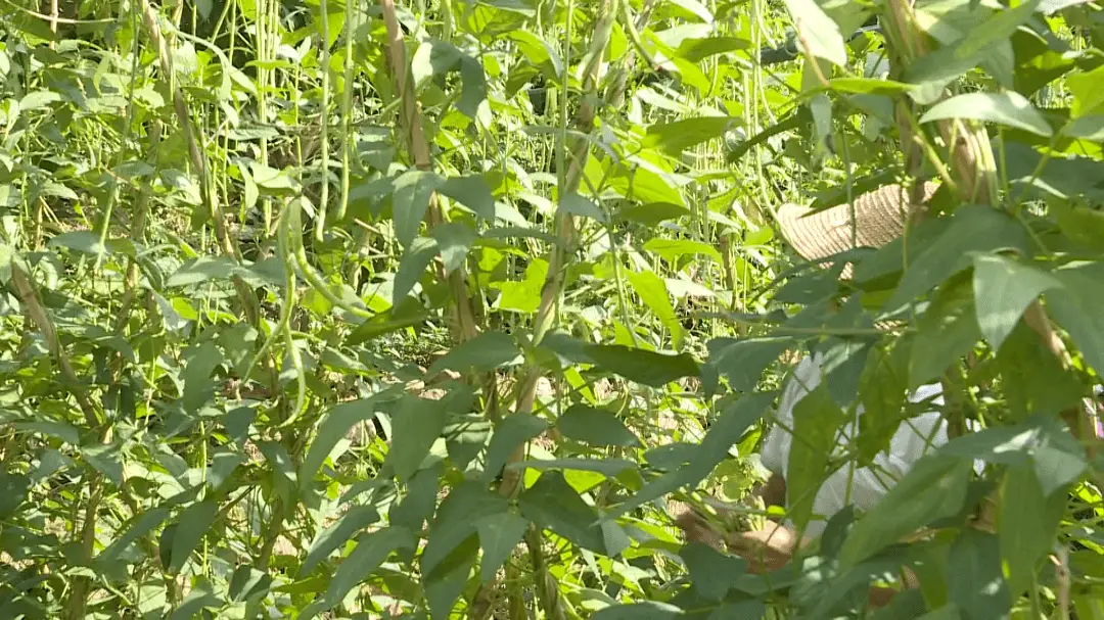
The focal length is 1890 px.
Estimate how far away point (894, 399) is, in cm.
219.4
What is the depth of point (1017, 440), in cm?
196.8
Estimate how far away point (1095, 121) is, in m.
2.003
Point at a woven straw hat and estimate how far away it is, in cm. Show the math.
Pixel: (840, 224)
Edge pixels: (786, 238), (937, 188)
Size in the image = sqrt((937 - 786)^2 + (238 - 188)^2) = 159 px
Real size: about 28.8 cm
Distance = focal length * real size / size in the image = 1890 * 28.8 / 159 = 342.3 cm
